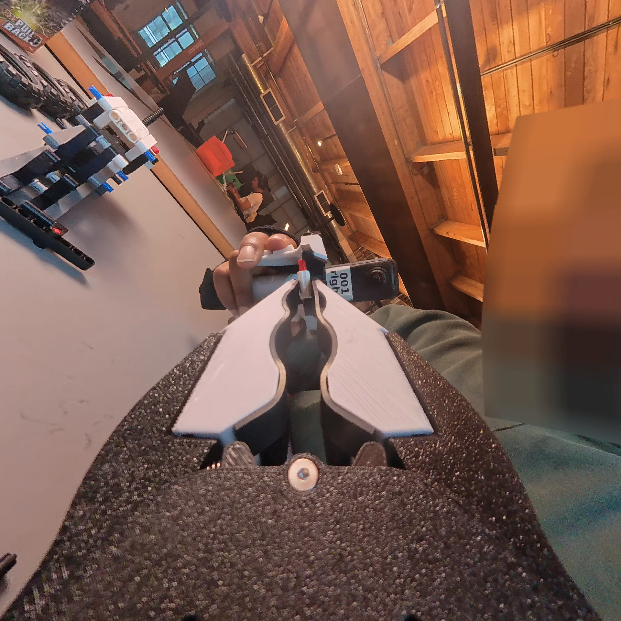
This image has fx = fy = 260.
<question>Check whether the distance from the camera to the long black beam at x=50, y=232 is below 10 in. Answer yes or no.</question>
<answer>yes</answer>
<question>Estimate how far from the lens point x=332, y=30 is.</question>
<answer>130.0 in</answer>
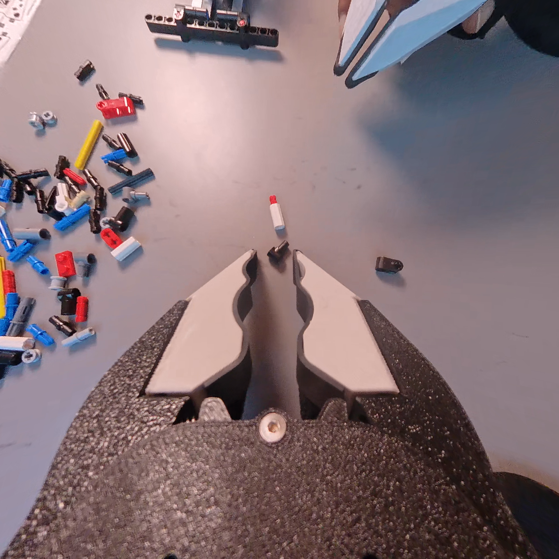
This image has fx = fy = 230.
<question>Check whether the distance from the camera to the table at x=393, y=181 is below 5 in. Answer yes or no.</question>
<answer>no</answer>
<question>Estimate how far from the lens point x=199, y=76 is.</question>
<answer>7.3 in</answer>
